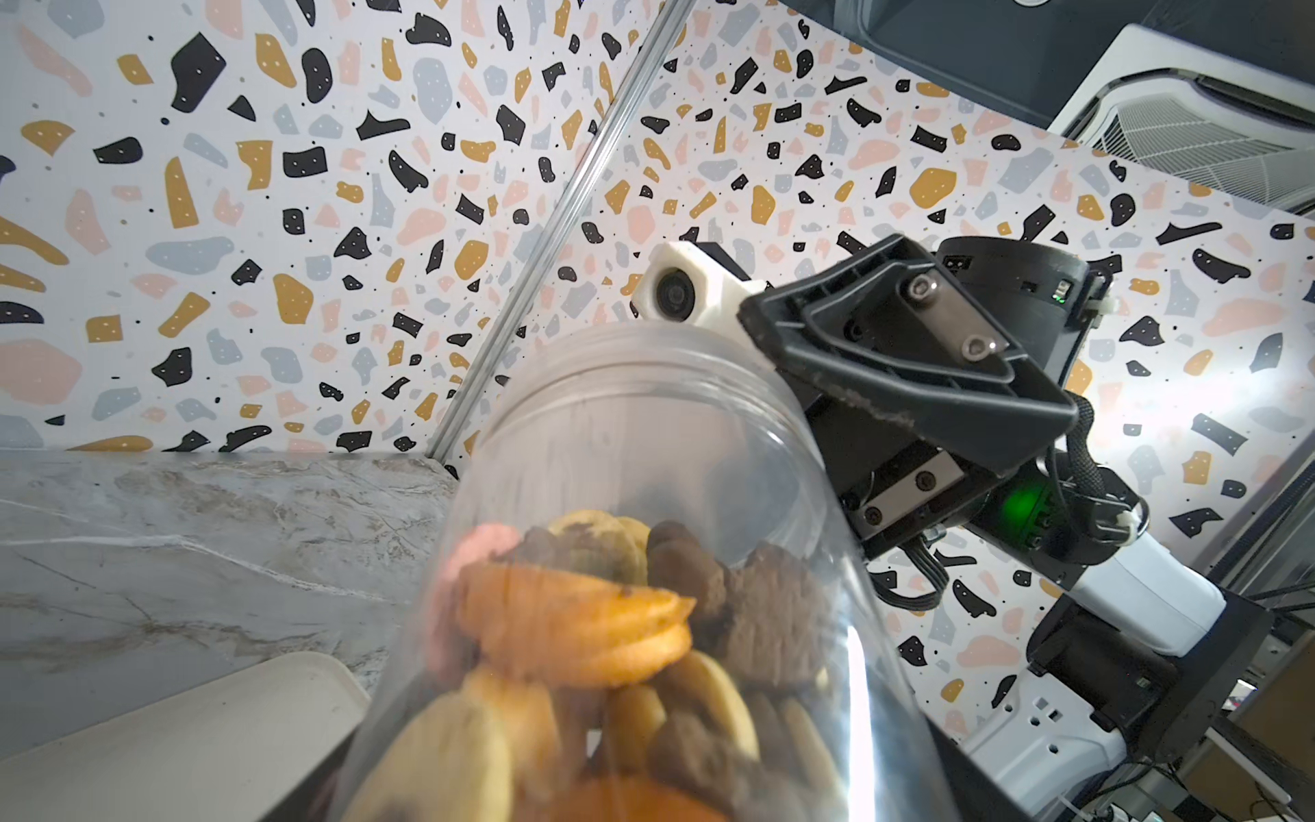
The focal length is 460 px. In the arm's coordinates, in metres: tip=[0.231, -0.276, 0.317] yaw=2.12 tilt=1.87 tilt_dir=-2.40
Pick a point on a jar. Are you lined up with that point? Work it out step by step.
Jar: at (646, 660)
Spot straight below the gripper: (650, 689)
Error right in the picture ≈ -0.016 m
Error up in the picture ≈ -0.037 m, ignoring height (the point only appears above the landing spot because of the viewpoint)
Picture right, in the arm's axes = (cos(yaw), sin(yaw)) = (cos(2.12), sin(2.12)) = (-0.522, 0.853)
Picture up, in the arm's axes = (-sin(yaw), cos(yaw)) = (-0.853, -0.522)
Move = error right · picture right + error up · picture up = -0.016 · (-0.522, 0.853) + (-0.037) · (-0.853, -0.522) = (0.040, 0.006) m
Goal = tip + move = (0.231, -0.276) + (0.040, 0.006) = (0.271, -0.270) m
Length of the move = √(0.040² + 0.006²) = 0.040 m
Lined up (within 0.02 m)? 0.040 ≥ 0.02, so no
